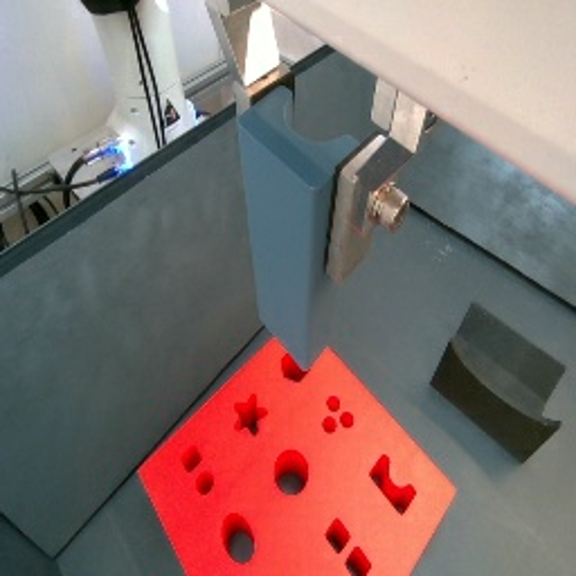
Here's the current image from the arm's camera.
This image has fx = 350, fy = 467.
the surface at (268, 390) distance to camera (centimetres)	40.6
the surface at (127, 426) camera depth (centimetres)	40.5
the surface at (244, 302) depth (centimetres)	48.9
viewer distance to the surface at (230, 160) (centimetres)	48.4
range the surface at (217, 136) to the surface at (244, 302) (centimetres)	17.4
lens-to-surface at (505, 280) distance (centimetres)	55.0
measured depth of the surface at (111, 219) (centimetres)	40.3
